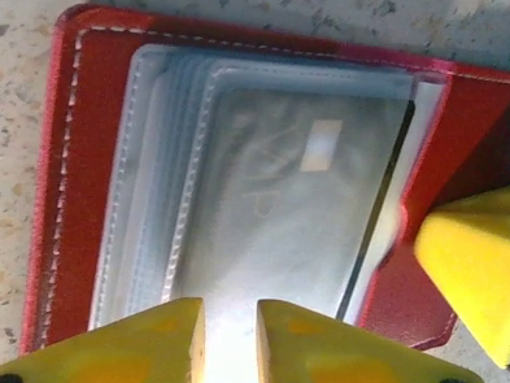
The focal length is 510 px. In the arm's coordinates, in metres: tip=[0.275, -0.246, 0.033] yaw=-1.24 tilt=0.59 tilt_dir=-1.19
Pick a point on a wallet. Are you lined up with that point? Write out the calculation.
Wallet: pixel (230, 165)
Spot straight below the gripper: (205, 297)
Error right in the image: about 0.006 m
Error up in the image: about 0.029 m
Image right, in the arm's axes = (cos(yaw), sin(yaw)) = (cos(-1.24), sin(-1.24)) = (0.325, -0.946)
Image up, in the arm's axes = (-sin(yaw), cos(yaw)) = (0.946, 0.325)
Move = error right * image right + error up * image up = 0.006 * (0.325, -0.946) + 0.029 * (0.946, 0.325) = (0.029, 0.004) m
Goal = tip + move = (0.275, -0.246) + (0.029, 0.004) = (0.304, -0.242) m
Length of the move = sqrt(0.029^2 + 0.004^2) = 0.029 m
Lined up (within 0.02 m)? 0.029 >= 0.02, so no
